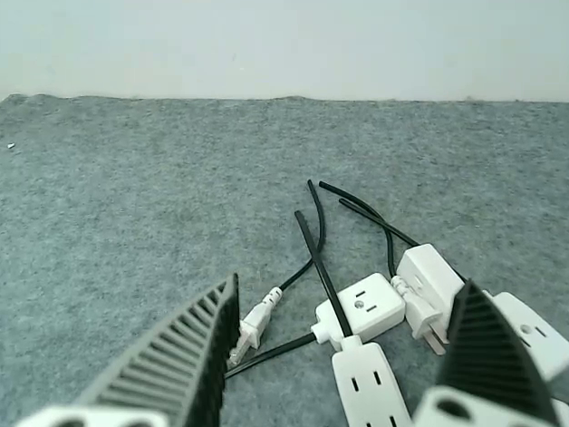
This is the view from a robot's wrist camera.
- What distance separates point <316, 395> from the camera, in cm? Reply in plain English.
- The z-distance from the camera to point <316, 395> is 25.3 cm.
- distance from point <176, 36> to point <61, 81>, in cm? Reply in plain English.
- Point <176, 36> and point <61, 81> sit about 21.3 cm from each other.
- Depth reading at point <61, 81>, in cm? Reply in plain English.
- Point <61, 81> appears at a camera distance of 60.9 cm.
- How far does point <281, 302> lie from the point of view of this shot, in cm? Reply in plain English.
- In this image, the depth of point <281, 302> is roughly 30.6 cm.
- Which sits further from the lens, point <151, 133> or point <151, 348>? Reply in plain English.
- Of point <151, 348> and point <151, 133>, the one sitting further away is point <151, 133>.
